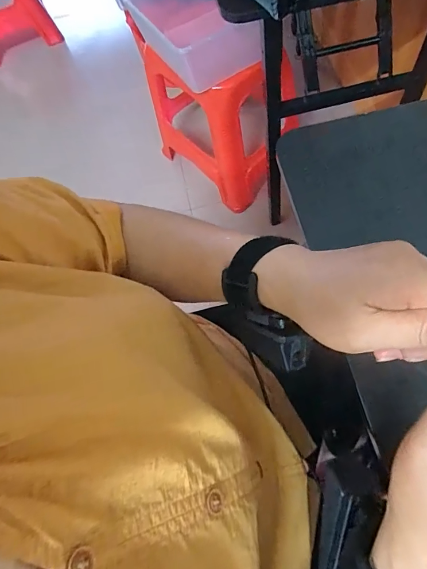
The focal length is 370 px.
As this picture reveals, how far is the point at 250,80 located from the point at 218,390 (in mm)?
727

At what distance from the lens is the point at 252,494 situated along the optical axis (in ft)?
0.934

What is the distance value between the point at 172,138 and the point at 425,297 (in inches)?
42.76

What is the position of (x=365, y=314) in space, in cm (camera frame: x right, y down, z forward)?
(8.7, 1.5, 20.4)

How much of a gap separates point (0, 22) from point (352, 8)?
1237mm

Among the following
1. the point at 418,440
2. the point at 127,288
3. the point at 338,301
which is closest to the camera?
the point at 418,440

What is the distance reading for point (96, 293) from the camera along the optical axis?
0.913 feet

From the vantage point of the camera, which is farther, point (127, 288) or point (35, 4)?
point (35, 4)

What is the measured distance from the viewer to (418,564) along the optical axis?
19.7cm

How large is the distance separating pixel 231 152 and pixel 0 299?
2.857ft

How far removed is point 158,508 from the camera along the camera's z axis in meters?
0.244

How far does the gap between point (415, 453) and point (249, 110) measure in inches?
54.49

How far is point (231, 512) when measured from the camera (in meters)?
0.266

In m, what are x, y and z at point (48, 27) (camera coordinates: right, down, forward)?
(-0.613, -0.986, 1.366)

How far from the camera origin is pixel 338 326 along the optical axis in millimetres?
215

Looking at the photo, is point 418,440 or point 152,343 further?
point 152,343

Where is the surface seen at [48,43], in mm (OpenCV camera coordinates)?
(-638, -967, 1438)

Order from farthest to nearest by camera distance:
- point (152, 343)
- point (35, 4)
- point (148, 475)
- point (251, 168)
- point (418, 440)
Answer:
point (35, 4)
point (251, 168)
point (152, 343)
point (148, 475)
point (418, 440)

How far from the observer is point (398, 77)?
66.1 cm

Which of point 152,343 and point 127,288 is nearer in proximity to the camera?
point 152,343

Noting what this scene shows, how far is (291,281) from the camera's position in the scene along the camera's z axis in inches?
9.78

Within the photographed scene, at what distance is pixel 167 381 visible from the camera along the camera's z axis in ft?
0.864

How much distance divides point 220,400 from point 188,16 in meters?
0.951
